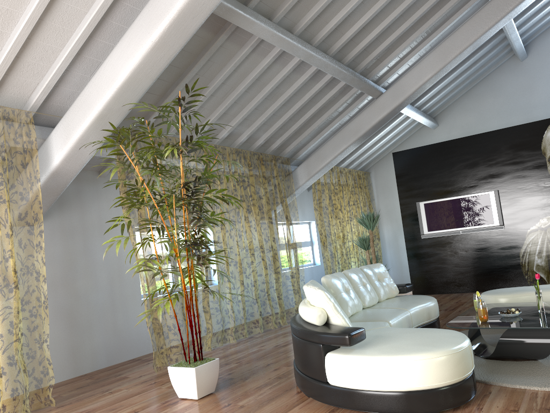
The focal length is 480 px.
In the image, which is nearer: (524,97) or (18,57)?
(18,57)

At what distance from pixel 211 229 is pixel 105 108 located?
1415mm

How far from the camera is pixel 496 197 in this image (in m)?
7.72

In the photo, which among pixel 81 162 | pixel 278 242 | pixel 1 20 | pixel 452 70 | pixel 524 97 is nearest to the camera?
pixel 1 20

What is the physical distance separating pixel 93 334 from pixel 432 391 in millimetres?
3944

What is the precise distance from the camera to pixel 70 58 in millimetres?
4042

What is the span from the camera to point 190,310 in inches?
151

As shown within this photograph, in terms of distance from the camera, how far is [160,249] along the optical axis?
9580mm

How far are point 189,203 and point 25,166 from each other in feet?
20.2

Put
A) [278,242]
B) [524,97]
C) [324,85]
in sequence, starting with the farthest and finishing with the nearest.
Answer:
[278,242] > [524,97] > [324,85]

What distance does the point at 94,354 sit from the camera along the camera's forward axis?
5352 mm

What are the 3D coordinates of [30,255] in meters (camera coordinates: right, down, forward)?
(-4.63, 0.93, 9.03)

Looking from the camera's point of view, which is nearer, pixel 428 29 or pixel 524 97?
pixel 428 29

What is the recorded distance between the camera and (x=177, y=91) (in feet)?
16.7

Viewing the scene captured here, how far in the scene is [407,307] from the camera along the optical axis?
15.5ft

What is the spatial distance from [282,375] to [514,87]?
770 cm

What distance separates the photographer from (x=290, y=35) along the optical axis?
5.10 meters

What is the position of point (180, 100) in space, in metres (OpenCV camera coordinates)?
(-0.76, -0.85, 3.84)

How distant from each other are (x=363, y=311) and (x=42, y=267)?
631 centimetres

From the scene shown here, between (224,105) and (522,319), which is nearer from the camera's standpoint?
(522,319)

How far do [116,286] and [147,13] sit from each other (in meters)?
3.34

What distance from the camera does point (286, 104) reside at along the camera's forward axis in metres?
6.61

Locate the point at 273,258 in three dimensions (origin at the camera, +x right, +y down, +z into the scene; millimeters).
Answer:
(-37, 1459, 13272)
